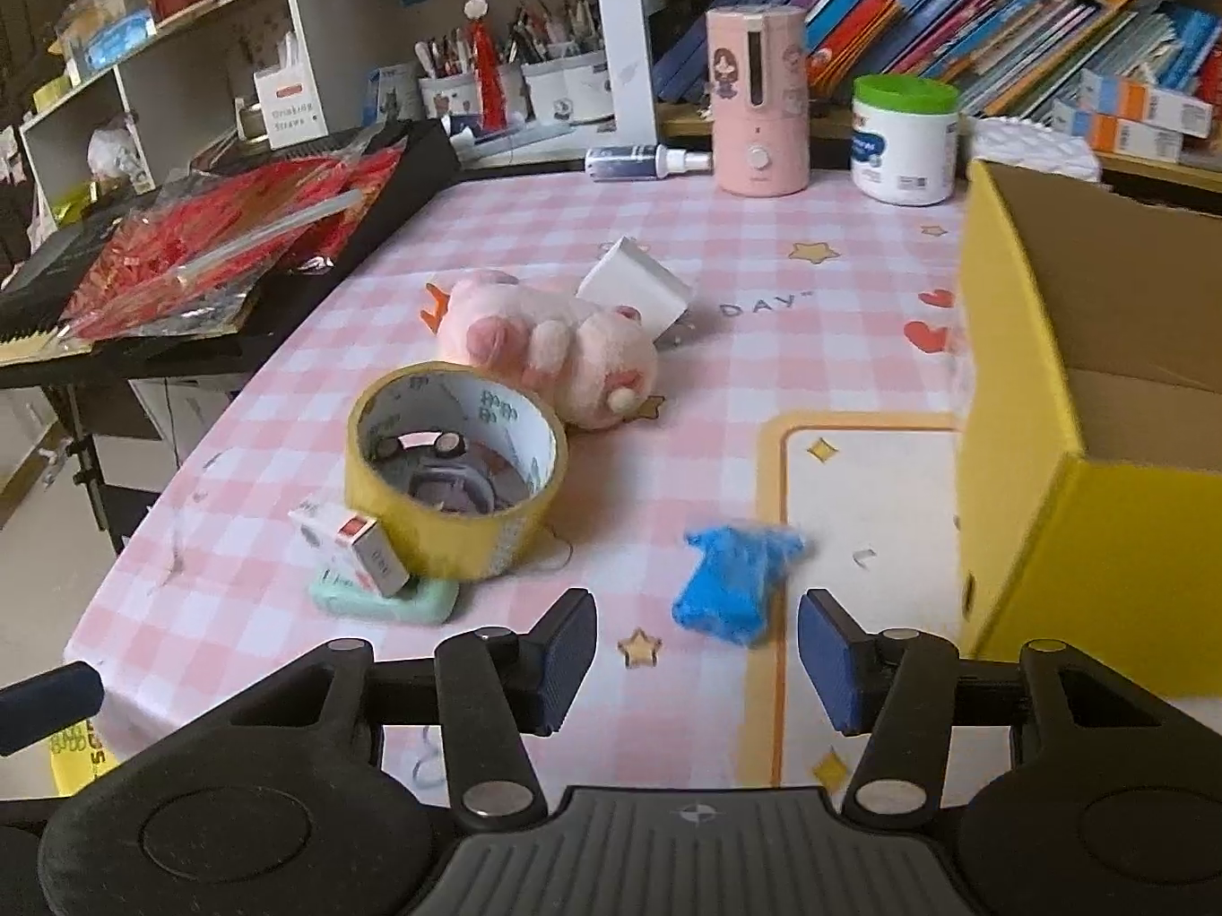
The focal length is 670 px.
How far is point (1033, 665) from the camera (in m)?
0.08
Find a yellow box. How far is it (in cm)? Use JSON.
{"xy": [1193, 558], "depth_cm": 14.5}
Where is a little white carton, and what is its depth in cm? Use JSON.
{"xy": [351, 545], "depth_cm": 21.7}
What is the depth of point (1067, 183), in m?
0.27
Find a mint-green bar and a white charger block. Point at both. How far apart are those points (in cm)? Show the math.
Mint-green bar: pixel (395, 600), depth ~ 24.3 cm
White charger block: pixel (635, 287), depth ~ 34.5 cm
Offset across the image ~ 16.9 cm
Depth offset = 34.5 - 24.3 = 10.2 cm
Distance = sqrt(offset across the image**2 + depth offset**2) = sqrt(16.9**2 + 10.2**2) = 19.7 cm
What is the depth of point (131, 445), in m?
1.55
